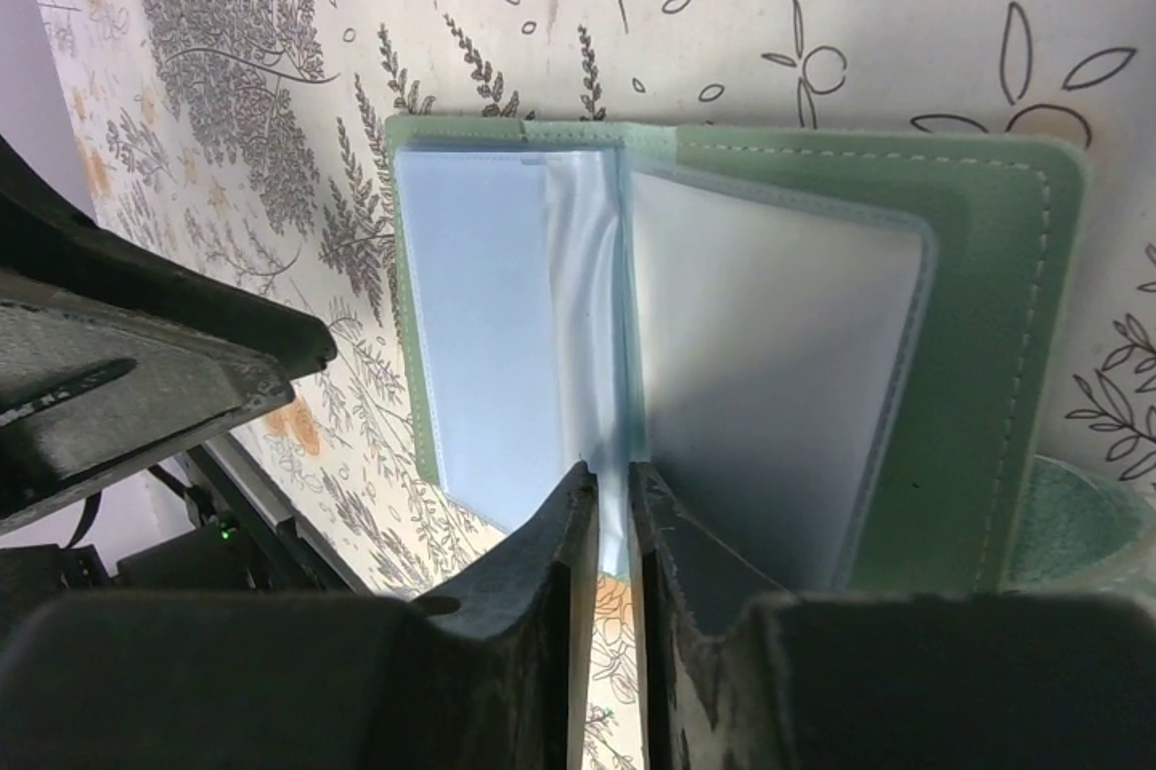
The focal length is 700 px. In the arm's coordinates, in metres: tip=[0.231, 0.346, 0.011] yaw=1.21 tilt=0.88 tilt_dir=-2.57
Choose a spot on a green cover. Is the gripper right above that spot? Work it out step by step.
Green cover: at (991, 188)
Going straight down, the gripper lands at: (636, 466)
Error right in the picture ≈ 0.062 m
Error up in the picture ≈ 0.064 m
Picture right, in the arm's axes = (cos(yaw), sin(yaw)) = (cos(1.21), sin(1.21)) = (0.353, 0.936)
Picture up, in the arm's axes = (-sin(yaw), cos(yaw)) = (-0.936, 0.353)
Move = error right × picture right + error up × picture up = 0.062 × (0.353, 0.936) + 0.064 × (-0.936, 0.353) = (-0.038, 0.081) m
Goal = tip + move = (0.231, 0.346) + (-0.038, 0.081) = (0.193, 0.427) m
Distance to move = √((-0.038)² + 0.081²) = 0.089 m
Lined up (within 0.02 m)? 0.089 ≥ 0.02, so no
